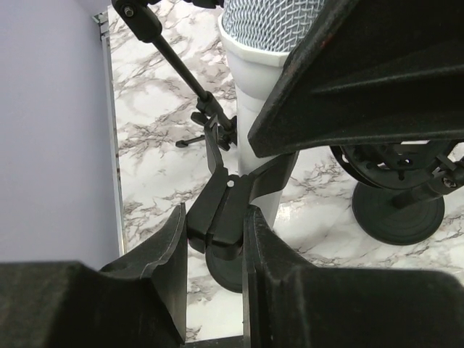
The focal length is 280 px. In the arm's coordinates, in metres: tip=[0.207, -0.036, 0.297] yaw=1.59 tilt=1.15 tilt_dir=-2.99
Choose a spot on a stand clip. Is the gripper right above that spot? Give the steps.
Stand clip: pixel (226, 190)
Spot straight below the gripper: (283, 237)
Error right in the image ≈ 0.003 m
Error up in the image ≈ 0.012 m
Image right, in the arm's axes = (cos(yaw), sin(yaw)) = (cos(1.59), sin(1.59)) = (-0.019, 1.000)
Image up, in the arm's axes = (-sin(yaw), cos(yaw)) = (-1.000, -0.019)
Move = error right × image right + error up × image up = 0.003 × (-0.019, 1.000) + 0.012 × (-1.000, -0.019) = (-0.012, 0.003) m
Goal = tip + move = (0.207, -0.036) + (-0.012, 0.003) = (0.195, -0.033) m
Length of the move = √((-0.012)² + 0.003²) = 0.012 m
Lined up (within 0.02 m)? 0.012 < 0.02, so yes
